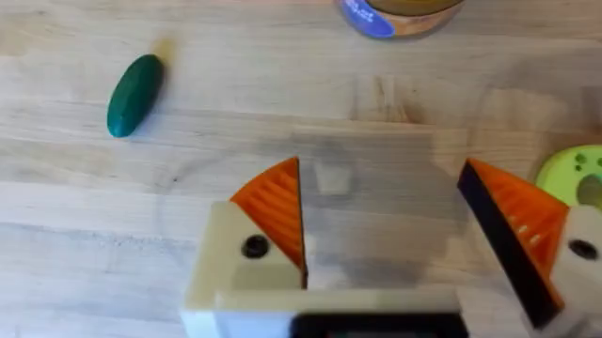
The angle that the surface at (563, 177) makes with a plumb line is 78°.
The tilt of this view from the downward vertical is 9°.
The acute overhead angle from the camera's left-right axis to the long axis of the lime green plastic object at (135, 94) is 67°.
